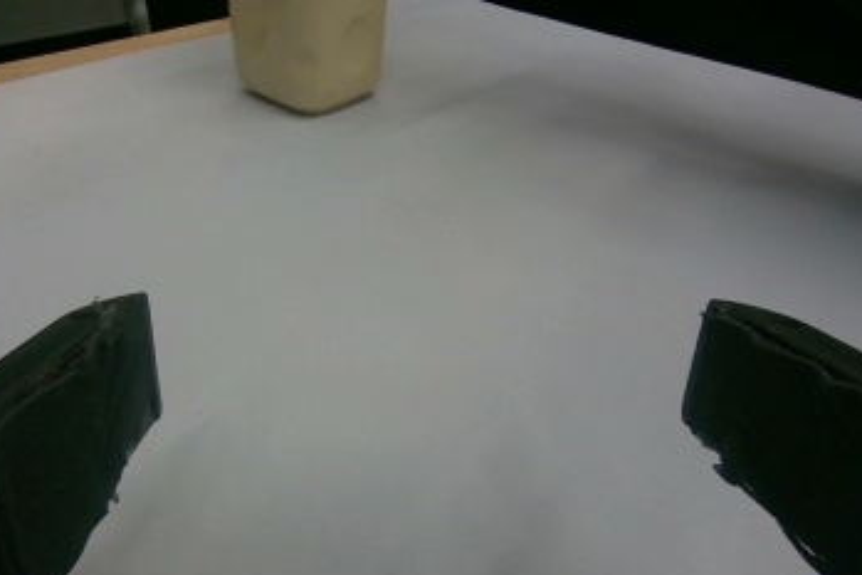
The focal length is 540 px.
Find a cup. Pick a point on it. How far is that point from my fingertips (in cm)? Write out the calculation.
Where the fingertips would meet: at (416, 332), depth ≈ 11.4 cm
Cup: at (309, 50), depth ≈ 32.6 cm
Ahead = object depth - fingertip depth = 32.6 - 11.4 = 21.2 cm
Right of the fingertips ≈ -4.7 cm
Down from the fingertips ≈ -15.8 cm
Total distance = sqrt(ahead^2 + right^2 + down^2) = sqrt(21.2^2 + (-4.7)^2 + (-15.8)^2) = 26.9 cm
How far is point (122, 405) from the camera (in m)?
0.08
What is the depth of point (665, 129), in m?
0.38
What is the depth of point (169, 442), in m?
0.17
